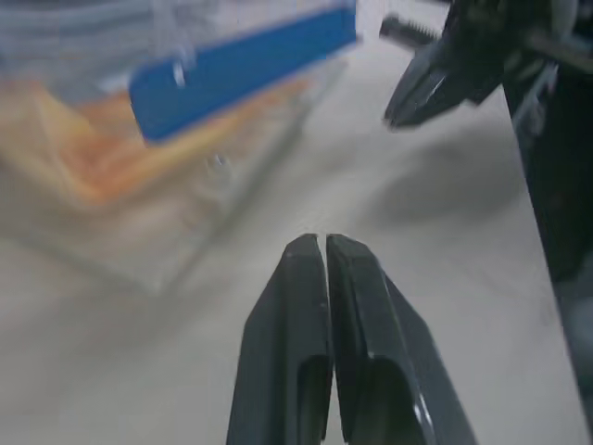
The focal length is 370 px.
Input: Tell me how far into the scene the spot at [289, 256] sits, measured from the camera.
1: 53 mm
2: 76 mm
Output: 2
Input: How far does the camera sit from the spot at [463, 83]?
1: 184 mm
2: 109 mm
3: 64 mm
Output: 1
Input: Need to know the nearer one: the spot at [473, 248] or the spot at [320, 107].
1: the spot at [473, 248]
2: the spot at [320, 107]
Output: 1
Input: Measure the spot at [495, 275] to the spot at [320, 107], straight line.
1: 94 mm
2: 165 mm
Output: 2
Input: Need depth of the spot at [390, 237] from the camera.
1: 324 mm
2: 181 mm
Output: 2
